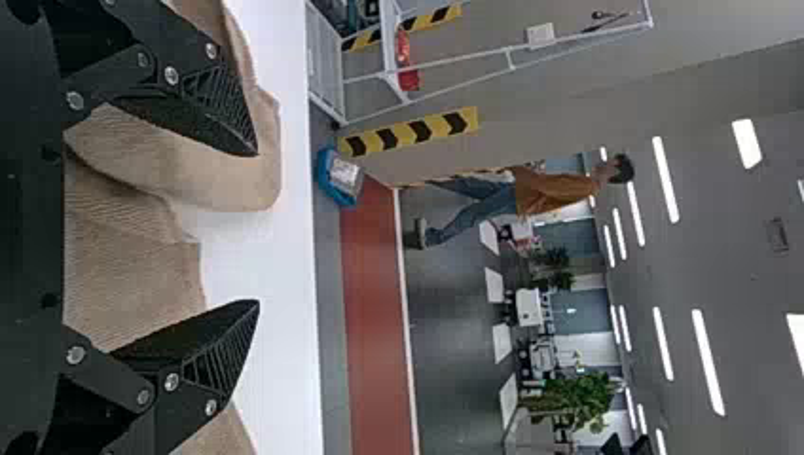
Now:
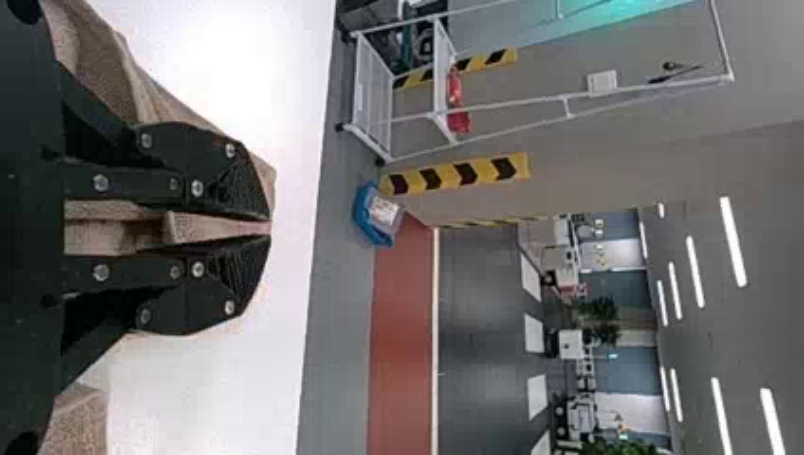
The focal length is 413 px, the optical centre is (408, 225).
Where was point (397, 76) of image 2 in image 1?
[344, 38]
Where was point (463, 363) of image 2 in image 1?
[432, 314]
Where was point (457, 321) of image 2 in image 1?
[423, 276]
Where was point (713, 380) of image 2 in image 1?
[655, 309]
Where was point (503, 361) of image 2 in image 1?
[468, 310]
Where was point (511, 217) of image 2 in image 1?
[464, 170]
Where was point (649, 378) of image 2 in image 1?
[601, 317]
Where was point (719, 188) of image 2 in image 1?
[649, 130]
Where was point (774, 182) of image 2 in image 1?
[693, 120]
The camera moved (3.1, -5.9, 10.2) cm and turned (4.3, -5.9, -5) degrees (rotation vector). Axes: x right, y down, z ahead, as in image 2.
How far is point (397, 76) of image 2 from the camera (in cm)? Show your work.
Same point in image 1: (344, 38)
Lens distortion: small
With the camera's turn undone = (344, 38) rotated by (-4.3, 5.9, 5) degrees = (403, 73)
Shift in x = 403 − 397 = 6 px, too small to triangulate
Estimated depth ≈ 246.1 cm
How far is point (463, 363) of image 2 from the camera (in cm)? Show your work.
Same point in image 1: (432, 314)
Lens distortion: small
With the camera's turn undone = (432, 314) rotated by (-4.3, 5.9, 5) degrees = (466, 352)
Shift in y = 352 − 363 = -11 px
Pixels from centre = 352 − 225 = 127 px
Depth = (focal length × move down − pixels from centre × move ahead) / shift = (413 × (-5.9) − 127 × 10.2) / (-11) = (-2436.7 − 1295.4) / (-11) = -3732.1 / (-11) = 339.3 cm
